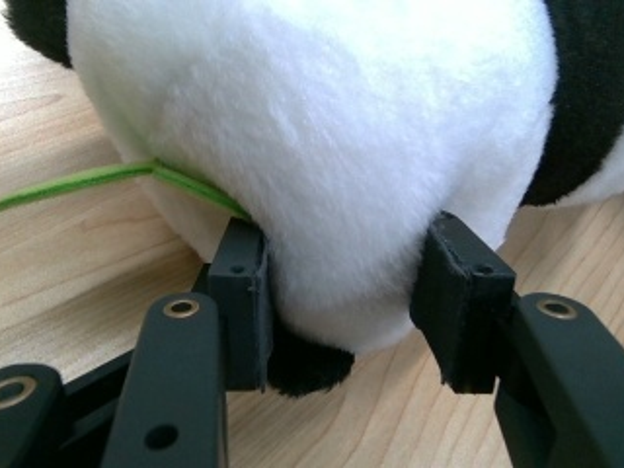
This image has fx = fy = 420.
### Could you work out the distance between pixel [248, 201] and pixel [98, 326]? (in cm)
Around 7 centimetres

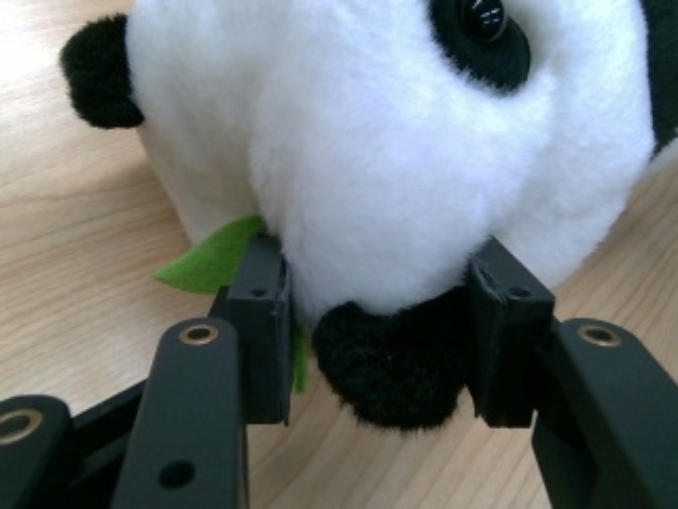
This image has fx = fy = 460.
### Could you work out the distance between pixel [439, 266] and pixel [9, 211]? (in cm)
Around 13 centimetres

